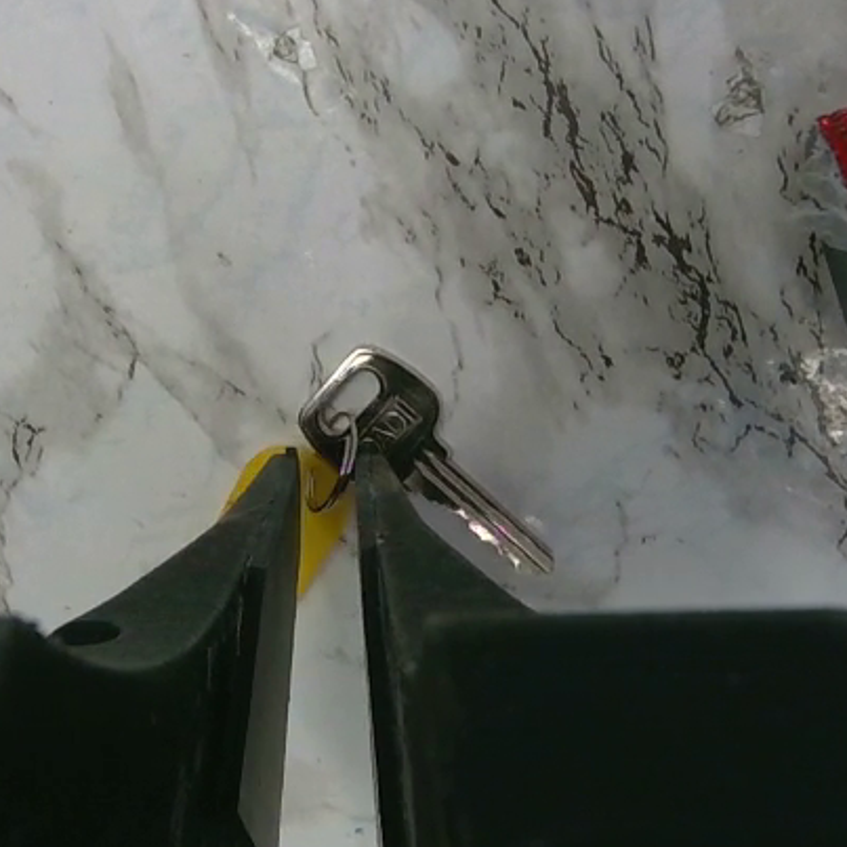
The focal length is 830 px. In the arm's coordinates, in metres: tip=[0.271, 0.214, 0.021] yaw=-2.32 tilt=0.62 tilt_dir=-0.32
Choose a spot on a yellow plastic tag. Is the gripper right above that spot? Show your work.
Yellow plastic tag: pixel (320, 526)
Where the gripper would land: (338, 455)
Offset right in the image: about -0.004 m
Offset up in the image: about -0.015 m
Image right, in the arm's axes = (cos(yaw), sin(yaw)) = (cos(-2.32), sin(-2.32)) = (-0.681, -0.732)
Image up, in the arm's axes = (-sin(yaw), cos(yaw)) = (0.732, -0.681)
Move = offset right * image right + offset up * image up = -0.004 * (-0.681, -0.732) + (-0.015) * (0.732, -0.681) = (-0.008, 0.013) m
New position = tip + move = (0.271, 0.214) + (-0.008, 0.013) = (0.263, 0.227) m
Distance to move = sqrt((-0.008)^2 + 0.013^2) = 0.015 m
Lined up (within 0.02 m)? 0.015 < 0.02, so yes
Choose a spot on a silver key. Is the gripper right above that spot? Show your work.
Silver key: pixel (400, 421)
Where the gripper would land: (338, 455)
Offset right in the image: about 0.012 m
Offset up in the image: about 0.009 m
Image right, in the arm's axes = (cos(yaw), sin(yaw)) = (cos(-2.32), sin(-2.32)) = (-0.681, -0.732)
Image up, in the arm's axes = (-sin(yaw), cos(yaw)) = (0.732, -0.681)
Move = offset right * image right + offset up * image up = 0.012 * (-0.681, -0.732) + 0.009 * (0.732, -0.681) = (-0.002, -0.015) m
New position = tip + move = (0.271, 0.214) + (-0.002, -0.015) = (0.269, 0.199) m
Distance to move = sqrt((-0.002)^2 + (-0.015)^2) = 0.015 m
Lined up (within 0.02 m)? 0.015 < 0.02, so yes
